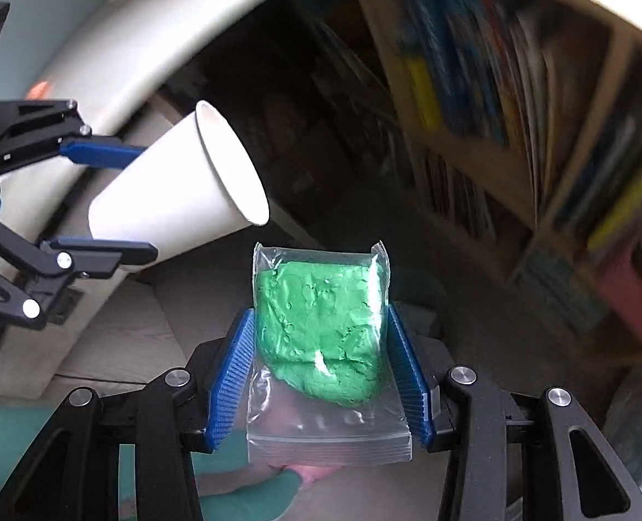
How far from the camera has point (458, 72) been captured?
0.389 meters

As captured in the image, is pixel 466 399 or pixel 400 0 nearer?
pixel 466 399

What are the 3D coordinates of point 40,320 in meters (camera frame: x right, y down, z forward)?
(-0.120, 0.029, 0.108)

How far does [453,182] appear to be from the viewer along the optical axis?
651 millimetres

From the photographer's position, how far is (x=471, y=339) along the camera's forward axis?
74.8 cm

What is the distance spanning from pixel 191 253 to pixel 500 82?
1.049 m

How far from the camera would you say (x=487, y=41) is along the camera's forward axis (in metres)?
0.313

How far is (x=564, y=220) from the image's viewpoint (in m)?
0.378

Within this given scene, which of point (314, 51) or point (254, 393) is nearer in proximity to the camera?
point (254, 393)

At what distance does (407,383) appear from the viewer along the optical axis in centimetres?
8.7

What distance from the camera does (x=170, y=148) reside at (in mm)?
147

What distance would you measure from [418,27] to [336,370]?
0.430 metres

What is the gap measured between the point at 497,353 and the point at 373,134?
2.014 feet

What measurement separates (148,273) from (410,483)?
3.634 feet

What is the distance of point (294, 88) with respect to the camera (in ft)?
2.290

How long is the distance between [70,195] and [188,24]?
0.187 metres

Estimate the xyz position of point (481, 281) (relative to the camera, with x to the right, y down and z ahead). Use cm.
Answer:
(39.6, 5.9, 77.8)

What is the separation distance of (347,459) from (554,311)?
70.9 centimetres

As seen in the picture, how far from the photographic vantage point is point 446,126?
50.6cm

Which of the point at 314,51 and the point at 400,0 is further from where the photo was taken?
the point at 314,51

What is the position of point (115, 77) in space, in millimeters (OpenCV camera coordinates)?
(-192, -165, 238)

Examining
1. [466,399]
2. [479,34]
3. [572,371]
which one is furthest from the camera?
[572,371]

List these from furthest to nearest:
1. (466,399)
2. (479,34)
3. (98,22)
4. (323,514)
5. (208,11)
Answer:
(323,514) → (98,22) → (479,34) → (208,11) → (466,399)
